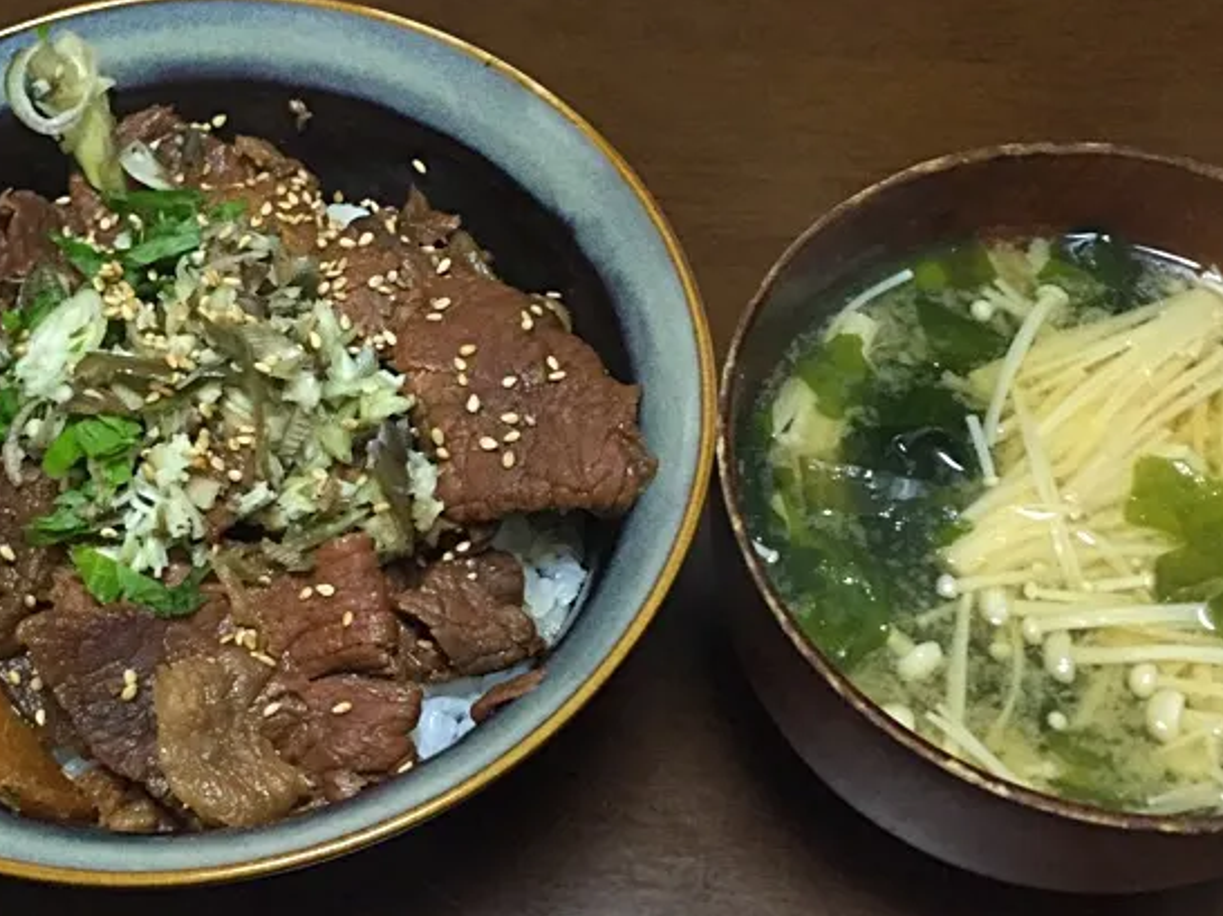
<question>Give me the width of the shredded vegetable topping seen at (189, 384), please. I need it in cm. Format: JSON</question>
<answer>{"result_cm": 6.2}</answer>
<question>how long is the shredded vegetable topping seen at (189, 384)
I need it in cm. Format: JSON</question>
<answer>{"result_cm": 9.8}</answer>
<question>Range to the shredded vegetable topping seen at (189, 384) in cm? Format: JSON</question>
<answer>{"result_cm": 39.5}</answer>
